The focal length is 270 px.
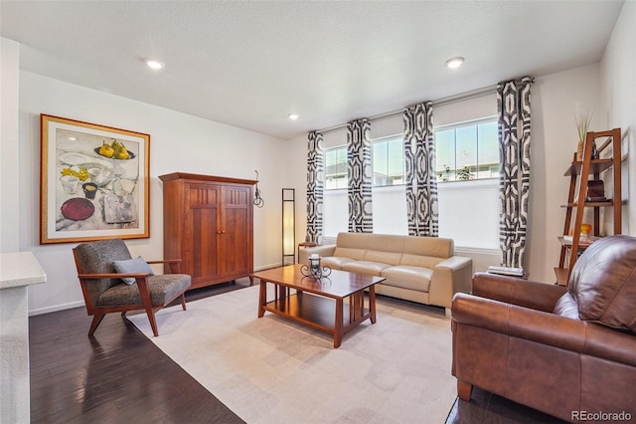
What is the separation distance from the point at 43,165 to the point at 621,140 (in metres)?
5.82

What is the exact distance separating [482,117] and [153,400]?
4.53m

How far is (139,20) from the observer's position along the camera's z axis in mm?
2260

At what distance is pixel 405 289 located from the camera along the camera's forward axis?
11.1 feet

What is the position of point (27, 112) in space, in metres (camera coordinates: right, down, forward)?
(-3.32, -1.13, 3.10)

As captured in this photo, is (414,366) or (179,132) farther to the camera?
(179,132)

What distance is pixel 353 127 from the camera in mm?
4809

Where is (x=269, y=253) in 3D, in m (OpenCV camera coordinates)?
(-1.02, 0.87, 5.75)

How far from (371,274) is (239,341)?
1869 mm

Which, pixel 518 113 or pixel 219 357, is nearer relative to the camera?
pixel 219 357

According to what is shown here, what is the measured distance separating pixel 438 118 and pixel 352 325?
3.19 metres

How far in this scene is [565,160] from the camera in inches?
123

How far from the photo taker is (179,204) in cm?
380

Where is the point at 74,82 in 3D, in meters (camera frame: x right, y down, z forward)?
(-3.01, -1.60, 3.35)

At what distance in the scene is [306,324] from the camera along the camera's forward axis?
279 centimetres

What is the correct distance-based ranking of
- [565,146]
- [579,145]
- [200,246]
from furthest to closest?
[200,246] > [565,146] > [579,145]

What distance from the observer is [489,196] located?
367 centimetres

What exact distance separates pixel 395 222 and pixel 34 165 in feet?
15.9

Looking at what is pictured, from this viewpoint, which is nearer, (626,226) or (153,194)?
(626,226)

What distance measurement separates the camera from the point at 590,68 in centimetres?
299

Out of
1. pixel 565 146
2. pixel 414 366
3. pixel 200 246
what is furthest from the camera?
pixel 200 246

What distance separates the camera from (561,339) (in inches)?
52.8

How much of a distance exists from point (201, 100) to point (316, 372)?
376 cm
